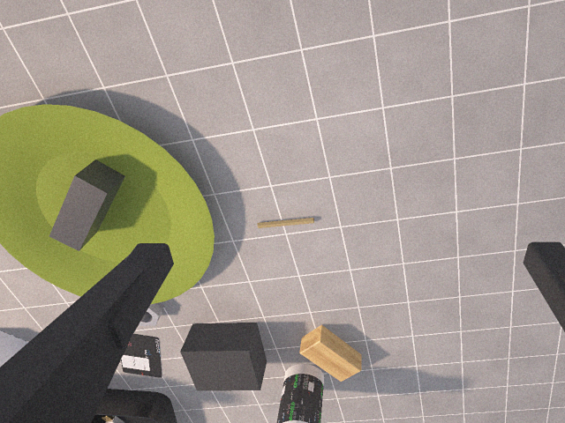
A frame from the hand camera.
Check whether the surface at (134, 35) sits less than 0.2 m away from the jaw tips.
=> nope
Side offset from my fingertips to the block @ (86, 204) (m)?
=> left 0.237
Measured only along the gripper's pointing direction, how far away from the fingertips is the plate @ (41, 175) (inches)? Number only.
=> 10.3
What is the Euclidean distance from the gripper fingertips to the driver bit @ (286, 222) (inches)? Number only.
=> 12.0
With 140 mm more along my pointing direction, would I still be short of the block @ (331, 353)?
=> yep
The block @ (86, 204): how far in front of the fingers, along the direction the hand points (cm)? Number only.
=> 22.7
